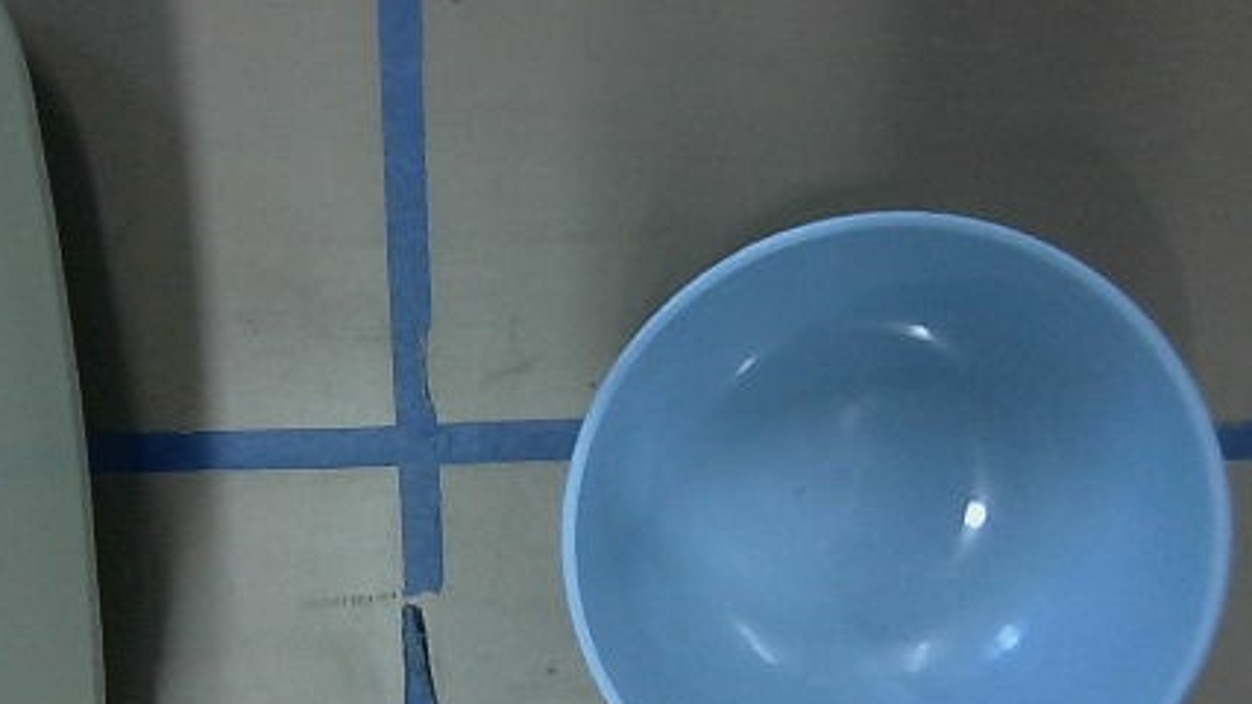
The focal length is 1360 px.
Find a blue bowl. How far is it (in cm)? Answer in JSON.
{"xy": [895, 535], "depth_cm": 33.5}
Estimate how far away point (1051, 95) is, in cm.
32.1
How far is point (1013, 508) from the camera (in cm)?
32.5
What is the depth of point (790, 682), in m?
0.329
